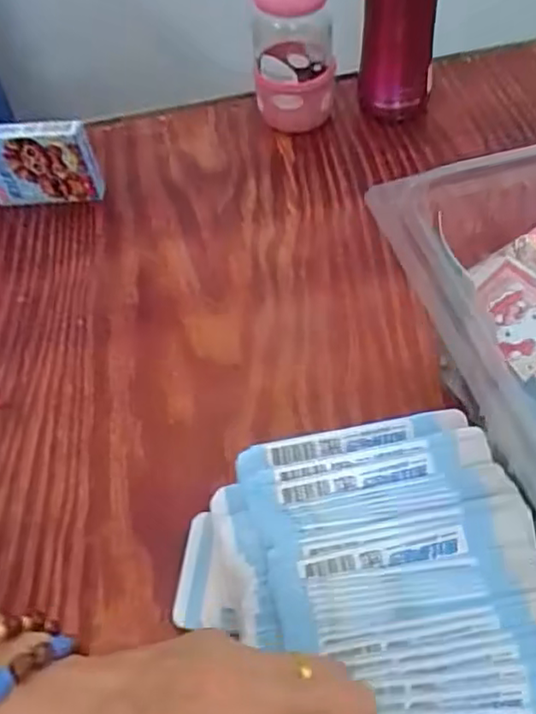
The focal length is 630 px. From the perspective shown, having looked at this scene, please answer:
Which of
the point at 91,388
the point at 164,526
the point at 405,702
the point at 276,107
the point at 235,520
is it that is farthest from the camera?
the point at 276,107

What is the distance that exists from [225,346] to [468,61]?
456 millimetres

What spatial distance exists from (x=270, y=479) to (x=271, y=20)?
408 millimetres

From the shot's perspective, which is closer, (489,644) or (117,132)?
(489,644)

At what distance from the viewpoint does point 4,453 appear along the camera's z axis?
42.2 centimetres

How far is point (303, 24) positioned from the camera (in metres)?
0.542

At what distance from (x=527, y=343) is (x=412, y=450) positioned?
8.5 cm

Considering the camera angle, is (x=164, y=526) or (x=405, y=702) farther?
(x=164, y=526)

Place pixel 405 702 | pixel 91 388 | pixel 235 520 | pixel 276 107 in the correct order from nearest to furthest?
pixel 405 702
pixel 235 520
pixel 91 388
pixel 276 107

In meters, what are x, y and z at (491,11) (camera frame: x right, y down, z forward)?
(0.285, -0.442, 0.789)

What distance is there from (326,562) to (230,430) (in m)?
0.134

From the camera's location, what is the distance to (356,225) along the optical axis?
52.4cm

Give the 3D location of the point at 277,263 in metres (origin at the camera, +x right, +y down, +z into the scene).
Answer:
(0.008, -0.076, 0.511)

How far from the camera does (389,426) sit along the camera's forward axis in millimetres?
354

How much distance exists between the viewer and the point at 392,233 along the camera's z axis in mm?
334

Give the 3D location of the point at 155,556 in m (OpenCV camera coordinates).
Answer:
(-0.065, 0.116, 0.369)

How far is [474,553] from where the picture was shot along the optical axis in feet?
0.996

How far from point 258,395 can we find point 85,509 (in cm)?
13.1

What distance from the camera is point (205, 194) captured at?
1.836ft

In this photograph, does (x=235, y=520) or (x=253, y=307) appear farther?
(x=253, y=307)

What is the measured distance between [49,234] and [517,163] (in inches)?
15.08

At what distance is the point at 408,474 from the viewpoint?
0.327 meters

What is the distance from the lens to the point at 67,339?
0.483m
